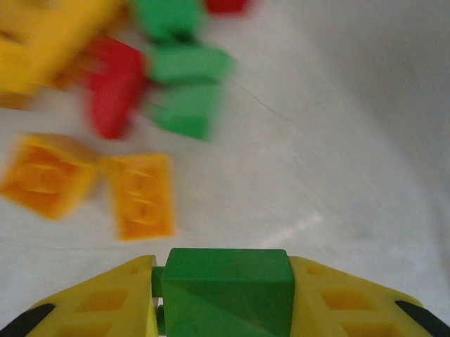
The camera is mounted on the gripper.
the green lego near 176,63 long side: 4.2 cm
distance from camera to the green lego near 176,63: 13.9 cm
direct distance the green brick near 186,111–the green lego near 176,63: 2.5 cm
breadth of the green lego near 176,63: 1.9 cm
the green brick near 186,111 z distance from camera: 14.2 cm
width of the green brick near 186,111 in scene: 2.8 cm
